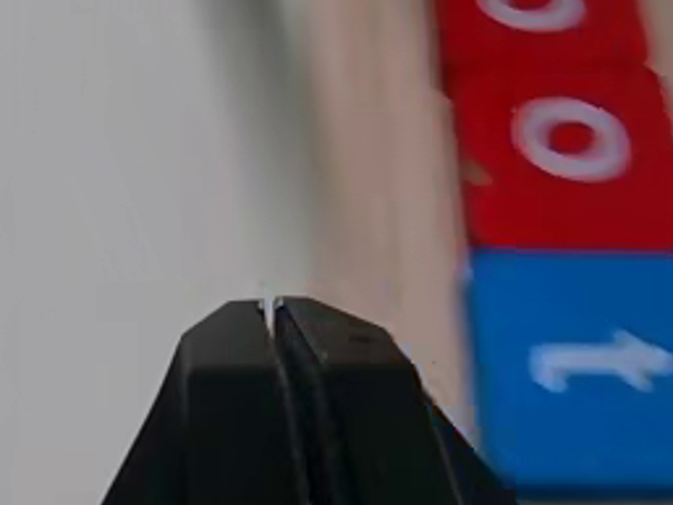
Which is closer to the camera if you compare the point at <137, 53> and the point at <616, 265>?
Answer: The point at <616, 265>
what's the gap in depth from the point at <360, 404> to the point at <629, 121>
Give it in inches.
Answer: 2.9 inches
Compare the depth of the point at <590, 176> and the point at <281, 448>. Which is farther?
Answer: The point at <590, 176>
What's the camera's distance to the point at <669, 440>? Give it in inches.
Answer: 5.2 inches
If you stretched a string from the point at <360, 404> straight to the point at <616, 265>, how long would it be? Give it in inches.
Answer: 2.9 inches
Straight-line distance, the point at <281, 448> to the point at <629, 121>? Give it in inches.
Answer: 3.7 inches
